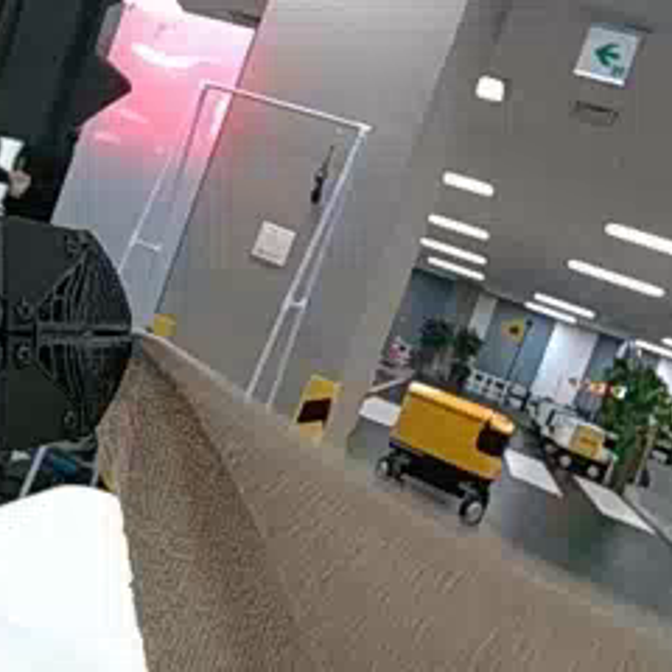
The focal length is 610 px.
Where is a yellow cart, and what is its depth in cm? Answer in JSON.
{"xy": [449, 435], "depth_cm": 389.2}
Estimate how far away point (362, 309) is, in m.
2.02
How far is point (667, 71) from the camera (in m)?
2.98
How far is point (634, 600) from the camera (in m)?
3.66
